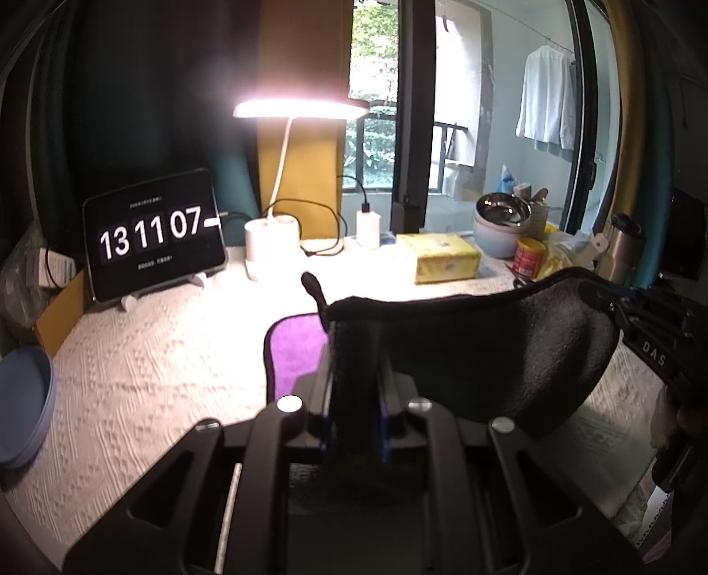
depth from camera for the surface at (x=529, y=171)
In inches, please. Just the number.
79.1
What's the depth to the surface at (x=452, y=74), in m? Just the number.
1.887
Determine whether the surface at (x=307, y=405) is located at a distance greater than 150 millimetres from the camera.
no
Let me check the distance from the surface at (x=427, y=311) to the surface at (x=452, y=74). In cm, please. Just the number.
285.1
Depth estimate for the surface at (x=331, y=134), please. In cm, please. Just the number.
38.3
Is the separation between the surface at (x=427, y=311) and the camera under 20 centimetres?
yes
